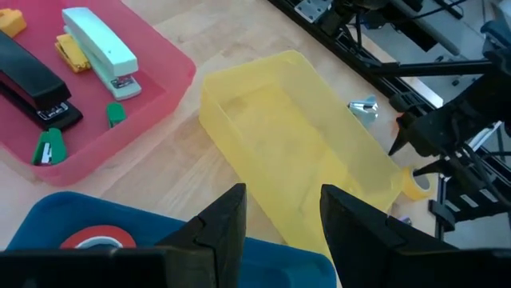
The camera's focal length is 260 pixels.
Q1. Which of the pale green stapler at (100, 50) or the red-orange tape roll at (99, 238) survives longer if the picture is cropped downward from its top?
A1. the red-orange tape roll

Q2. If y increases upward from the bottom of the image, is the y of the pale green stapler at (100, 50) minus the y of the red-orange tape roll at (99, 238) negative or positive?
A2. positive

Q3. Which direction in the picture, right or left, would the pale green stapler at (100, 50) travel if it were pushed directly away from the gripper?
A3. left

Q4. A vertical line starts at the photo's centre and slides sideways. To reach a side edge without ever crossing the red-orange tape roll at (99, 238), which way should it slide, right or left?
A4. right

